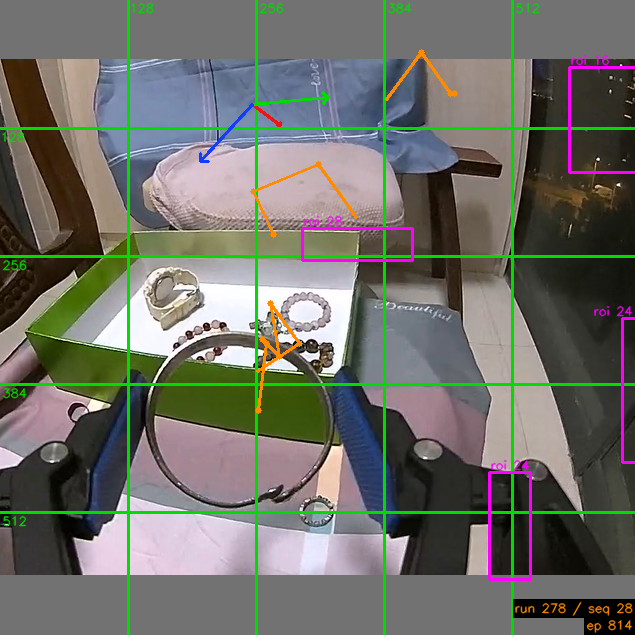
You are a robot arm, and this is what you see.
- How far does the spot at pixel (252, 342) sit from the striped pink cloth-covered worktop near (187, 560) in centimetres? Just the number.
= 16.8
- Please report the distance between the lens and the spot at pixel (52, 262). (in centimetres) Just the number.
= 33.9
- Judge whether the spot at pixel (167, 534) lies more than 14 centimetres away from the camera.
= yes
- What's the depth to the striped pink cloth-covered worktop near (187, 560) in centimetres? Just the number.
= 19.6
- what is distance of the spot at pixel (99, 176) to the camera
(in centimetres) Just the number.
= 119.4
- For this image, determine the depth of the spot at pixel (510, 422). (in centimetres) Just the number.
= 78.5
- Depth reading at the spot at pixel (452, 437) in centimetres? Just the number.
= 27.3
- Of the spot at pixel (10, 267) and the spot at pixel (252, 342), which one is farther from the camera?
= spot at pixel (10, 267)
